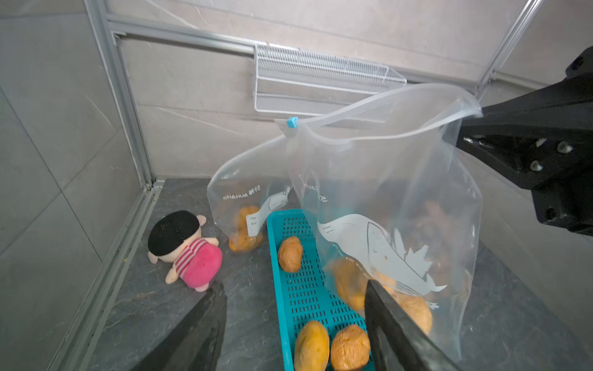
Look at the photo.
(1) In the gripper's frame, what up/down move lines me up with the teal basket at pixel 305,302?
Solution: 37.2 centimeters down
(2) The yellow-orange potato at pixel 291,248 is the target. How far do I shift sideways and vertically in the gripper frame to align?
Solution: 1.2 centimeters to the left / 29.5 centimeters down
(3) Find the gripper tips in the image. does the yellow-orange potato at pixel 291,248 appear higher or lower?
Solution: higher
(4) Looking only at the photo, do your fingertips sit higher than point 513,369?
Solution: yes
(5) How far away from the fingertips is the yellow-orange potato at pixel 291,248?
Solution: 44.0 centimeters
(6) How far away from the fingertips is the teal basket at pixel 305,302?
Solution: 44.6 centimeters
